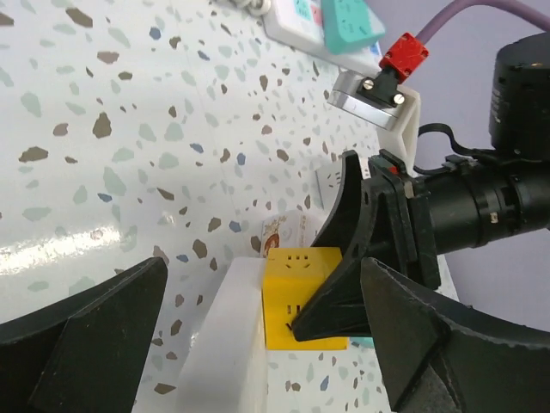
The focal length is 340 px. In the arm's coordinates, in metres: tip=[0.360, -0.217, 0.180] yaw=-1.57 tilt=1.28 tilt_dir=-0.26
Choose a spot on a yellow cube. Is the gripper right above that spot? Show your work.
Yellow cube: at (296, 271)
Spot straight below the gripper: (130, 293)
Offset right in the picture: about 0.072 m
Offset up in the picture: about 0.011 m
Picture right, in the arm's axes = (cos(yaw), sin(yaw)) = (cos(-1.57), sin(-1.57)) = (0.001, -1.000)
Picture up, in the arm's axes = (-sin(yaw), cos(yaw)) = (1.000, 0.001)
Move = offset right * picture right + offset up * picture up = 0.072 * (0.001, -1.000) + 0.011 * (1.000, 0.001) = (0.011, -0.072) m
Goal = tip + move = (0.360, -0.217) + (0.011, -0.072) = (0.371, -0.289) m
Distance to move = sqrt(0.011^2 + (-0.072)^2) = 0.073 m
Lined up (within 0.02 m)? 0.073 >= 0.02, so no
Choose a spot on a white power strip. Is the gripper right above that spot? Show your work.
White power strip: at (293, 26)
Spot straight below the gripper: (130, 293)
Offset right in the picture: about 0.159 m
Offset up in the picture: about 0.375 m
Picture right, in the arm's axes = (cos(yaw), sin(yaw)) = (cos(-1.57), sin(-1.57)) = (0.001, -1.000)
Picture up, in the arm's axes = (-sin(yaw), cos(yaw)) = (1.000, 0.001)
Move = offset right * picture right + offset up * picture up = 0.159 * (0.001, -1.000) + 0.375 * (1.000, 0.001) = (0.375, -0.159) m
Goal = tip + move = (0.360, -0.217) + (0.375, -0.159) = (0.735, -0.376) m
Distance to move = sqrt(0.375^2 + (-0.159)^2) = 0.407 m
Lined up (within 0.02 m)? 0.407 >= 0.02, so no
